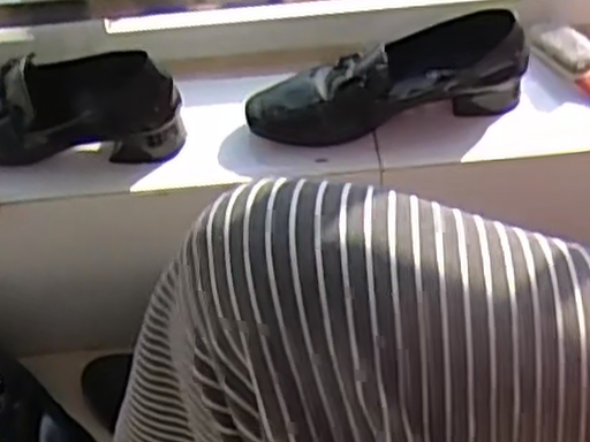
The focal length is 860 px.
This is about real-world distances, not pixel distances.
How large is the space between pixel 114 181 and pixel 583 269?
1.655 feet

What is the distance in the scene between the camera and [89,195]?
776 millimetres

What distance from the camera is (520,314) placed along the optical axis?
1.178ft

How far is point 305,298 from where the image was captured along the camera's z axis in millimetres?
359

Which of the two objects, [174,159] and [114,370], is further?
[114,370]

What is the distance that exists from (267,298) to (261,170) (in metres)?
0.444

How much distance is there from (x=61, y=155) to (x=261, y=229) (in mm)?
490

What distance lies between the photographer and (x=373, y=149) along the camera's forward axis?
2.575ft

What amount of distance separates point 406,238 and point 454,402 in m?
0.071

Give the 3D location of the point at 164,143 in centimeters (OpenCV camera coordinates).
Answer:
(-12.2, -7.2, 79.7)

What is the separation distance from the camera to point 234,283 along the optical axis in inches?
14.32

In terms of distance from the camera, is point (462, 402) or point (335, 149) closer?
point (462, 402)

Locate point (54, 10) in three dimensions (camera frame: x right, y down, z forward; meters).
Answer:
(-0.205, -0.179, 0.728)

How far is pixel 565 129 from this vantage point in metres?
0.780

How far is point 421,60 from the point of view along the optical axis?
2.667ft

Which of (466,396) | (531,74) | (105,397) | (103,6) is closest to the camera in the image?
(466,396)

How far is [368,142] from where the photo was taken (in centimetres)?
78.9

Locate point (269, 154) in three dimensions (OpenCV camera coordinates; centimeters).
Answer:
(-2.4, -6.2, 80.0)

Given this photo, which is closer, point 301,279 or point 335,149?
point 301,279

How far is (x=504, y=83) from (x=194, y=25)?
1.018 ft

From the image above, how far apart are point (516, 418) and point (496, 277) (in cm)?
5.9

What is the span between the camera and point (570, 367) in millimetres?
362

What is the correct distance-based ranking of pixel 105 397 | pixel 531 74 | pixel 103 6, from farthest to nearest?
1. pixel 105 397
2. pixel 531 74
3. pixel 103 6
